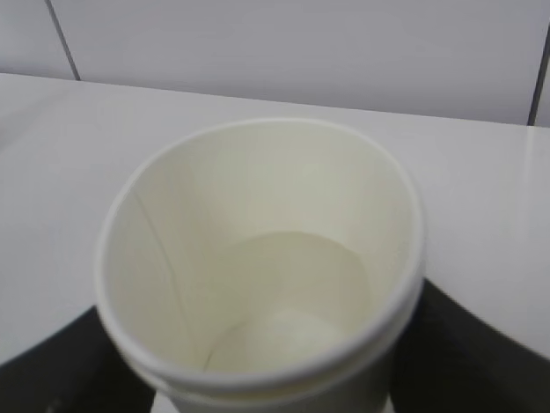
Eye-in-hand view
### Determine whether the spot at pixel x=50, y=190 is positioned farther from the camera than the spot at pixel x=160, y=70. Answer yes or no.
No.

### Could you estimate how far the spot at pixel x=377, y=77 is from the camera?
30.4 cm.

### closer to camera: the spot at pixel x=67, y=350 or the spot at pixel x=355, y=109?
The spot at pixel x=67, y=350.

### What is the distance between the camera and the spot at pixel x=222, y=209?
12.4 cm.

